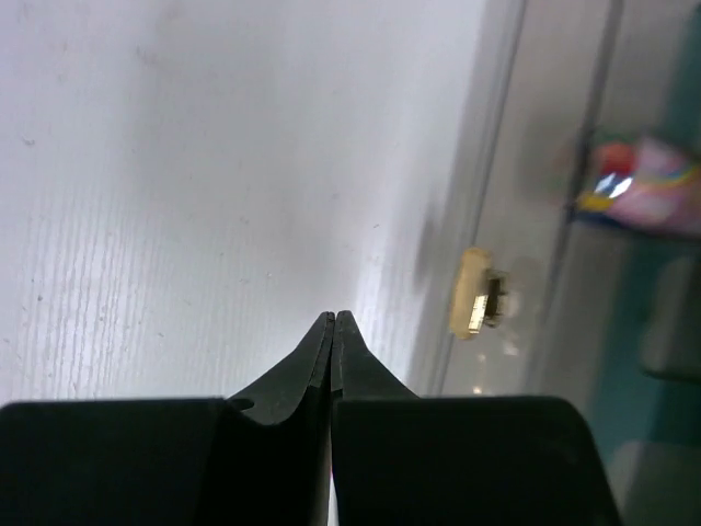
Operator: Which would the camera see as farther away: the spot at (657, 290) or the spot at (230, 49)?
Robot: the spot at (657, 290)
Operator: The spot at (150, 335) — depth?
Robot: Depth: 210 mm.
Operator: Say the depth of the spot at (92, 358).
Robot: It's 208 mm away.
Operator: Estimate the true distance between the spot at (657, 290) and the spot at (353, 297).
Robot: About 170 mm.
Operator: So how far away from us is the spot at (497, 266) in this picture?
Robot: The spot at (497, 266) sits about 227 mm away.
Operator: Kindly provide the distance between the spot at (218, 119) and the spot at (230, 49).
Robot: The distance is about 32 mm.
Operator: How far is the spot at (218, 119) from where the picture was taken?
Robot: 200 mm, roughly.
